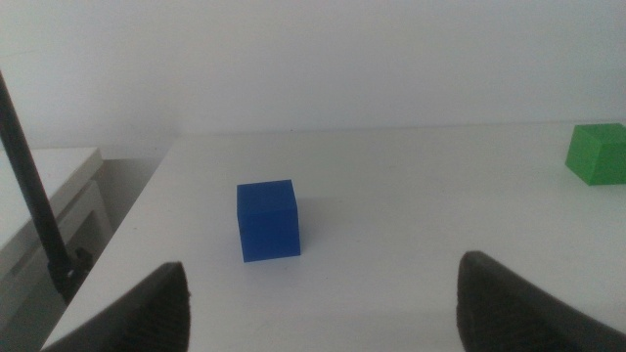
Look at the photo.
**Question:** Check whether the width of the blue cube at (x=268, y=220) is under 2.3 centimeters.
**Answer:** no

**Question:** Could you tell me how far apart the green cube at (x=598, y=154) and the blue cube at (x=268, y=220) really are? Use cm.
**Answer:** 34.6 centimeters

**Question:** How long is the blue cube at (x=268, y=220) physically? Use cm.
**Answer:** 6.7 centimeters

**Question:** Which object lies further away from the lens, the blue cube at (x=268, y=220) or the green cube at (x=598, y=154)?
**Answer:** the green cube

